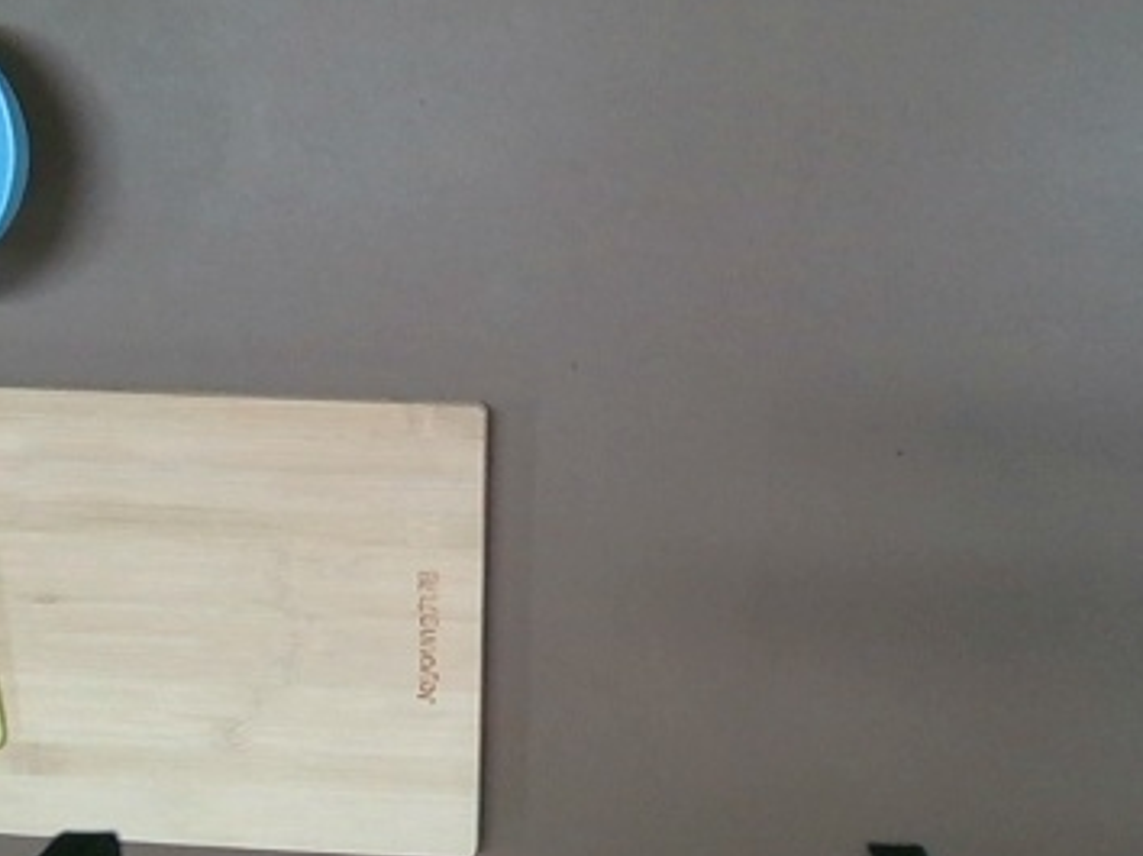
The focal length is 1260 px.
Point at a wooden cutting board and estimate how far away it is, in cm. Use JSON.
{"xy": [227, 589], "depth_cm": 63.1}
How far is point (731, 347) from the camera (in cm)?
61.8
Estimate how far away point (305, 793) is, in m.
0.649
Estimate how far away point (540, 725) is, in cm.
65.1
